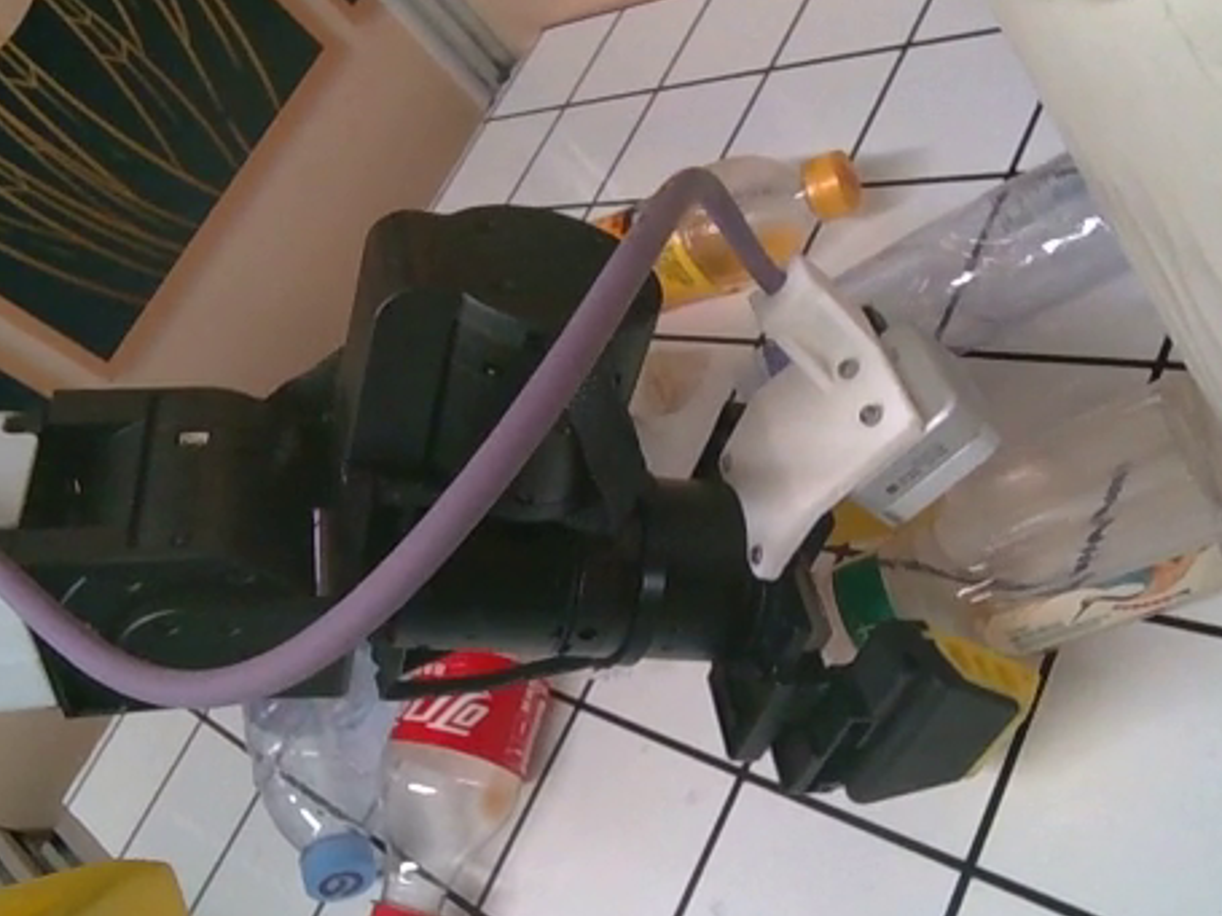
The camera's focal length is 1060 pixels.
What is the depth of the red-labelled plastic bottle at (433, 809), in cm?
45.0
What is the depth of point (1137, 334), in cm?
41.0
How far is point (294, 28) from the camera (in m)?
0.830
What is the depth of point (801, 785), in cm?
32.4
